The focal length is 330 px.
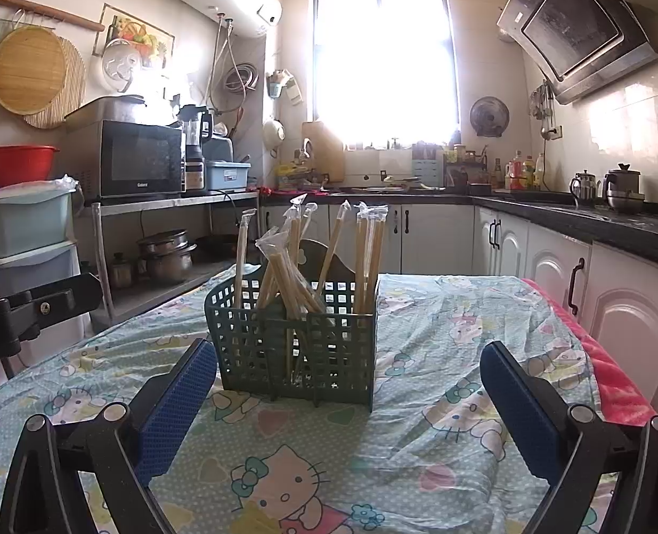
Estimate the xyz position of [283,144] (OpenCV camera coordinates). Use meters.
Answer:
(-0.353, -0.920, 2.326)

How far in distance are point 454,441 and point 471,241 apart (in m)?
1.61

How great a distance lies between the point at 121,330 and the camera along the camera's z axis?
0.48 meters

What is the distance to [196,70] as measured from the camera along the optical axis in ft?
5.42

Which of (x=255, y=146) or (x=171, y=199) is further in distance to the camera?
(x=255, y=146)

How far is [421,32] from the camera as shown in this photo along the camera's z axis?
6.574 feet

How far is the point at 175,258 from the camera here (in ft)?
4.02

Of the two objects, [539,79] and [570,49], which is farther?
[539,79]

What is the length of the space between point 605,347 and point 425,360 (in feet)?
1.22

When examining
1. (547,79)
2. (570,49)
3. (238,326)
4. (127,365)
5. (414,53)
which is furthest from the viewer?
(414,53)

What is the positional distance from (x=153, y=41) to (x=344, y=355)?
186.4 centimetres

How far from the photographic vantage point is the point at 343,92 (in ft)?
7.42

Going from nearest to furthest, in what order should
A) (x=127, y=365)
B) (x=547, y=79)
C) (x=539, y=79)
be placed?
(x=127, y=365) → (x=547, y=79) → (x=539, y=79)

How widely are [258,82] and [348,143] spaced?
80.6cm

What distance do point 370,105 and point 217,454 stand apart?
2449 millimetres

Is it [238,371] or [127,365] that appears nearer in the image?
[238,371]

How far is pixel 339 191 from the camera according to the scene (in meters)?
2.10

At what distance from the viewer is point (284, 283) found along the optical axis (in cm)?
27.4

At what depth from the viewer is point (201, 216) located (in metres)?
1.94

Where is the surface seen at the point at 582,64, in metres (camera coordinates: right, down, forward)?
(1.102, -0.888, 0.898)

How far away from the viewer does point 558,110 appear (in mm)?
1399

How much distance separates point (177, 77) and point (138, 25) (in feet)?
1.43

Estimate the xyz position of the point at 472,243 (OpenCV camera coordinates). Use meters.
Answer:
(0.790, -0.128, 1.678)
